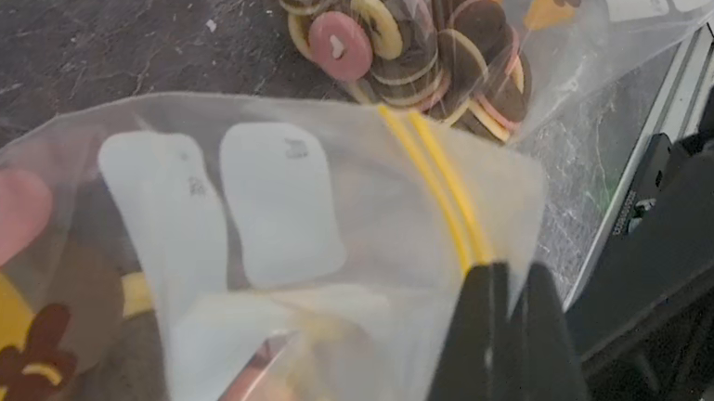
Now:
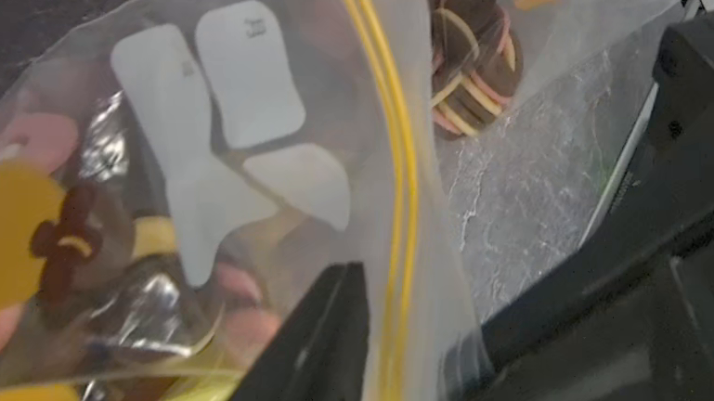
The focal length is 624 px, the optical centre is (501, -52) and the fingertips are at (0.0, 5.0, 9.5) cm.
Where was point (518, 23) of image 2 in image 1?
[527, 43]
